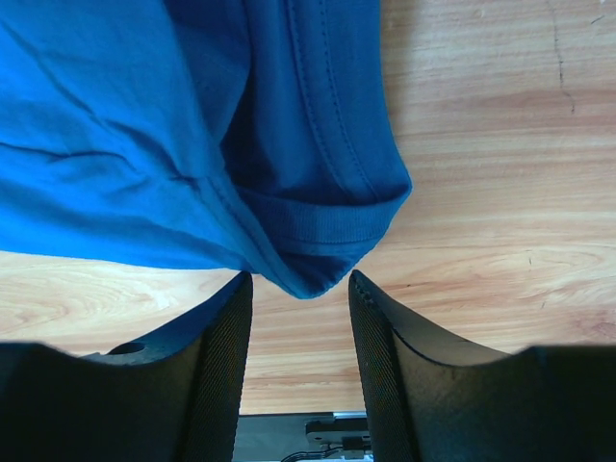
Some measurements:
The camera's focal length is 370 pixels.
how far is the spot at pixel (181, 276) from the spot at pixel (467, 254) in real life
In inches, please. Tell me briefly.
5.1 inches
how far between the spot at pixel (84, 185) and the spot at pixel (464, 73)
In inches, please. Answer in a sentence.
My estimate is 4.4 inches.
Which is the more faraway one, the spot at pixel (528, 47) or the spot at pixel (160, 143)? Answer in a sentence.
The spot at pixel (528, 47) is deeper.
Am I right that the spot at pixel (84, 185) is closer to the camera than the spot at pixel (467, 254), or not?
yes
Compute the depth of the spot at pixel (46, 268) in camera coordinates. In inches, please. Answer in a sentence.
Its depth is about 6.8 inches.
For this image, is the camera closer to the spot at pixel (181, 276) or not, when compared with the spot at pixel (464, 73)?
no
